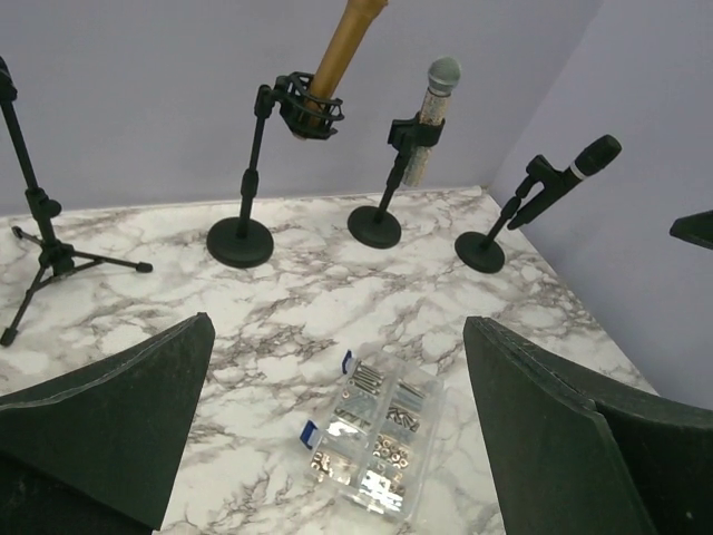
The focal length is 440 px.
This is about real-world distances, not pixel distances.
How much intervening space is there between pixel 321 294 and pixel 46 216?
0.386 meters

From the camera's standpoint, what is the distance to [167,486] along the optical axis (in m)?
0.114

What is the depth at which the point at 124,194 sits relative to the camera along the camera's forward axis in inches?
28.14

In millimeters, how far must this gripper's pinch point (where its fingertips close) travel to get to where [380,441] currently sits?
470

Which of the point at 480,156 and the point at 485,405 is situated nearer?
the point at 485,405

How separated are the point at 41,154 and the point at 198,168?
0.218m

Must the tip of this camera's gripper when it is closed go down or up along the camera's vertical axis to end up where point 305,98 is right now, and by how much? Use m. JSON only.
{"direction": "up", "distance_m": 0.245}

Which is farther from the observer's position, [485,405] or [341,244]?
[341,244]

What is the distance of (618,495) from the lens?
0.065 metres

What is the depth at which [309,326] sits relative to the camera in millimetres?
673

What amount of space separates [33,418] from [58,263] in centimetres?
59.6

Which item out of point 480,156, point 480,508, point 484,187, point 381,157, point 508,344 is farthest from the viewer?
point 484,187

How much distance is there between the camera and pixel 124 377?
0.306 feet

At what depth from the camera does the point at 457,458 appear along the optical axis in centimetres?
59.7

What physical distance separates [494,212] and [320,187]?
431 mm

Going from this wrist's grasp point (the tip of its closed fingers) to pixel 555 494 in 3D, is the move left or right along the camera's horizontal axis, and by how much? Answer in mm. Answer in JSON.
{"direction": "right", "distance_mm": 44}

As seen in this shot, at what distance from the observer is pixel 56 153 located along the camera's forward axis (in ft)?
2.033

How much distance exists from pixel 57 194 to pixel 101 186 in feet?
0.205

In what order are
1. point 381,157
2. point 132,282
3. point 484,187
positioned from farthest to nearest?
point 484,187, point 381,157, point 132,282

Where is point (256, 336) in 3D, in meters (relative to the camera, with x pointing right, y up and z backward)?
(-0.149, -0.092, -0.634)

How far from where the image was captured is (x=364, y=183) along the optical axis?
0.934m

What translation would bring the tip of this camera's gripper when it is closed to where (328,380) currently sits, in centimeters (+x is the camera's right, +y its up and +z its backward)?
(-3.8, -13.4, -47.1)

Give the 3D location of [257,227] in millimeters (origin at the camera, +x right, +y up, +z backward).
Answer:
(-176, 78, -756)

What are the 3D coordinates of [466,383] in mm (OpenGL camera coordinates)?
(168, -175, -685)

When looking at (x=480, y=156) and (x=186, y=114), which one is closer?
(x=186, y=114)

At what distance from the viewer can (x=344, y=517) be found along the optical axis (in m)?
0.506

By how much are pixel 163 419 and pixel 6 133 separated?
0.665 m
